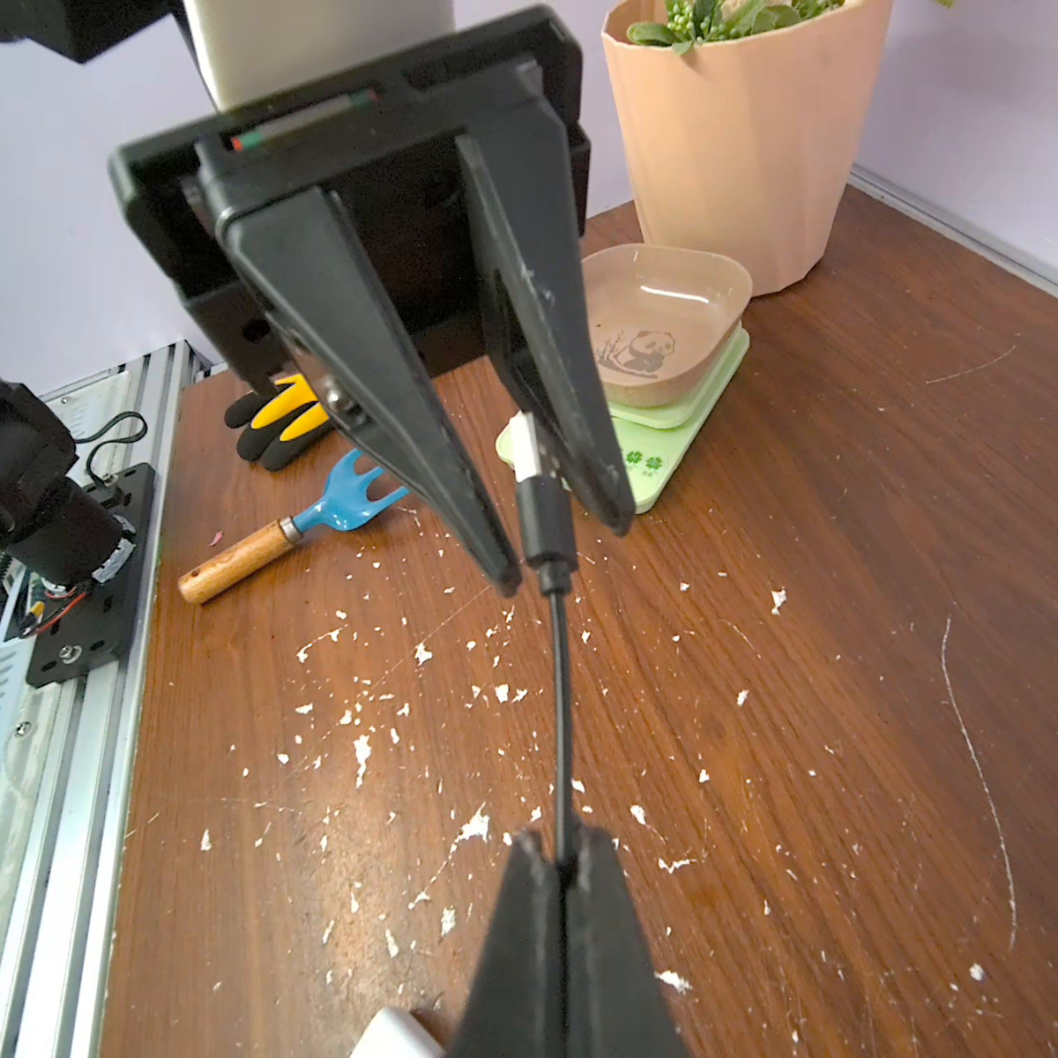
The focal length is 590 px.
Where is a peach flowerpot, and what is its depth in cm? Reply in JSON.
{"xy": [745, 115], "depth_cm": 39.0}
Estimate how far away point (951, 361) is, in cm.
42.5
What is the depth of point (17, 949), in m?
0.319
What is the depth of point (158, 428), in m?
0.596
